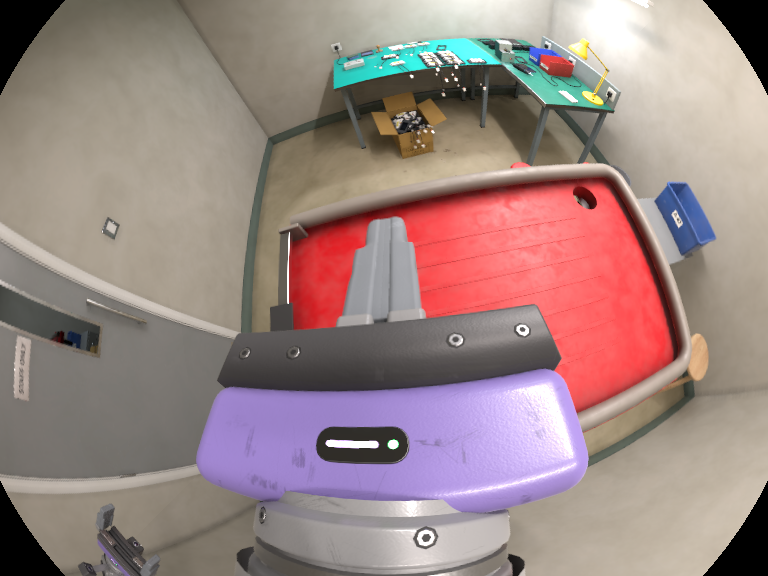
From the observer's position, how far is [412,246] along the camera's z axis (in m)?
0.114

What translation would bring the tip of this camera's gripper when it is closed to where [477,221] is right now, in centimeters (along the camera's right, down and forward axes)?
(14.7, -7.8, 23.8)

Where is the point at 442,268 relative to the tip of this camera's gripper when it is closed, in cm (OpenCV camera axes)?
(8.3, 0.0, 22.3)

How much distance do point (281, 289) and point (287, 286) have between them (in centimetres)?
1.1

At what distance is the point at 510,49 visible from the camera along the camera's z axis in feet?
3.972

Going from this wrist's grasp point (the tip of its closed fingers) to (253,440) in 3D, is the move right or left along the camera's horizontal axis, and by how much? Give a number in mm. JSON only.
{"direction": "left", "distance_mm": 33}

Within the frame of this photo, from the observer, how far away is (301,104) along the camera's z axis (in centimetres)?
214.5

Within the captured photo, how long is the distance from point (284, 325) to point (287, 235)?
155 millimetres

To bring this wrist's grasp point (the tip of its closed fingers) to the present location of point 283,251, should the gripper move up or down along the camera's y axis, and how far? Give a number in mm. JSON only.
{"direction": "up", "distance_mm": 31}

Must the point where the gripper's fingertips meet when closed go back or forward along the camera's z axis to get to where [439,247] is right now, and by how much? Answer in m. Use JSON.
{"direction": "forward", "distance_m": 0.235}

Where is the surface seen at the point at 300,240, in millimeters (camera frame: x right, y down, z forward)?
(-150, -85, 443)

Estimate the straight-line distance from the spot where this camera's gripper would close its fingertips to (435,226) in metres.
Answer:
0.270

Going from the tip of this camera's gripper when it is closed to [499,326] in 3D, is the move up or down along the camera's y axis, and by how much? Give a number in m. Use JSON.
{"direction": "down", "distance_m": 0.039}

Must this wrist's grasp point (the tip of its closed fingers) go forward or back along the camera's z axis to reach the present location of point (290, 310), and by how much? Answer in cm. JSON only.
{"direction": "forward", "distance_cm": 20.6}

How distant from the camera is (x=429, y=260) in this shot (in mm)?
382

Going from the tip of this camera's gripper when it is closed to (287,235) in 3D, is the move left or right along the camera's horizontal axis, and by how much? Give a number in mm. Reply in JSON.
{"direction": "left", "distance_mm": 166}

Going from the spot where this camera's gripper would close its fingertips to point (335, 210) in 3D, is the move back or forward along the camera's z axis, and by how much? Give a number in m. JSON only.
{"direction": "forward", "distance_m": 0.258}

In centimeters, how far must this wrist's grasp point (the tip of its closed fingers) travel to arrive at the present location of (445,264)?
24.1

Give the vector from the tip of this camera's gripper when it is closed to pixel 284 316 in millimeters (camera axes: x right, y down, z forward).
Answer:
(-148, 70, 205)
